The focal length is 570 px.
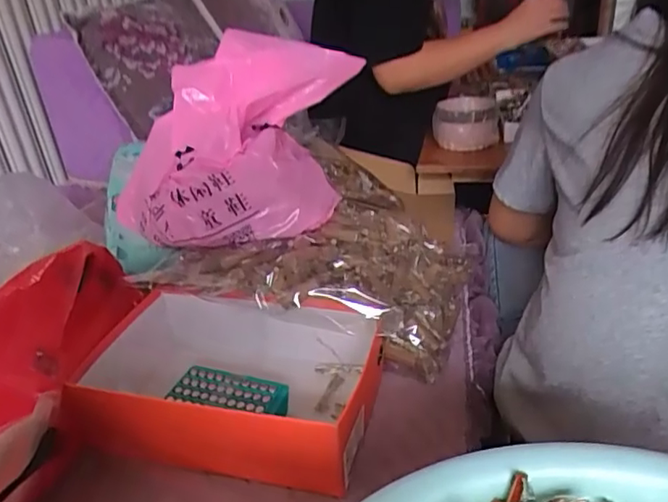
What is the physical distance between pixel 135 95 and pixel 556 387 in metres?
0.97

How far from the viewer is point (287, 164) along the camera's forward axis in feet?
2.36

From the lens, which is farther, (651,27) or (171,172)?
(171,172)

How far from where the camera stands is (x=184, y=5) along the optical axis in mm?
1228

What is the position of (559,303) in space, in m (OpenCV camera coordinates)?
(0.237, 0.055, 0.597)

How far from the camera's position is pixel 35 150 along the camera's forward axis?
4.481ft

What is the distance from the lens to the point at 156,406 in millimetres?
554

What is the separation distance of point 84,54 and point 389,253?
78.9 centimetres

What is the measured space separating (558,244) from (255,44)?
0.46m

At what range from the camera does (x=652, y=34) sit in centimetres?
54.4

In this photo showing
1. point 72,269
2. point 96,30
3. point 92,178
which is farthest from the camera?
point 92,178

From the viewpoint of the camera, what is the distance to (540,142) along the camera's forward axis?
2.153 feet

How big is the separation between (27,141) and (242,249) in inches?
36.52

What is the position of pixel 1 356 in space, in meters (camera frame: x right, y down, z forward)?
(-0.358, 0.114, 0.612)

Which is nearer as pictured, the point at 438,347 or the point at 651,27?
the point at 651,27

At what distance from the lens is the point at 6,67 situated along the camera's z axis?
126.8cm

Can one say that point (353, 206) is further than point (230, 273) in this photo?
Yes

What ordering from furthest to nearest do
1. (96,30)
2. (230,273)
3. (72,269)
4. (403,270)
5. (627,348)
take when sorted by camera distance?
(96,30) > (403,270) > (230,273) > (72,269) > (627,348)

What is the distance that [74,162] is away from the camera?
1403mm

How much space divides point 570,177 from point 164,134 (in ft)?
1.65

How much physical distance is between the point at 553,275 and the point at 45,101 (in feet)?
4.05

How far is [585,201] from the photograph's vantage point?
22.30 inches

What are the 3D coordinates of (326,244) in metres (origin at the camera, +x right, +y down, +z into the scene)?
(-0.010, -0.009, 0.714)
